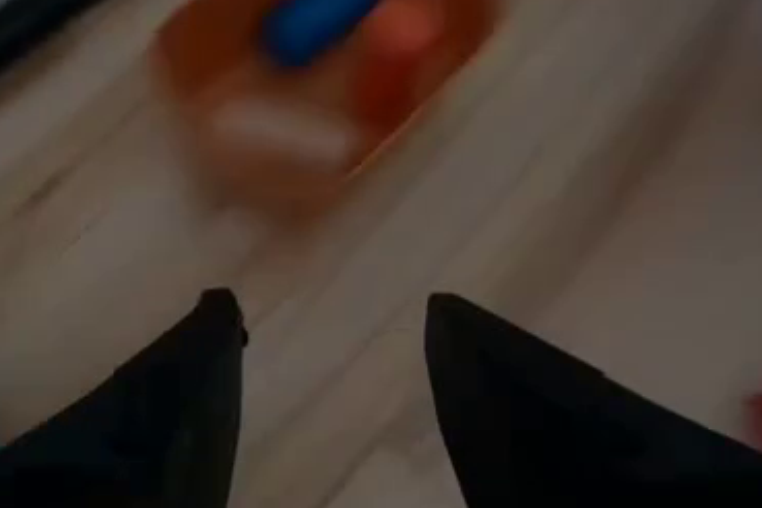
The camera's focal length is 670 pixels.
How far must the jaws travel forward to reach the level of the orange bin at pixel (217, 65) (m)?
0.232

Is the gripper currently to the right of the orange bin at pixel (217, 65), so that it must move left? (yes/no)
Yes.

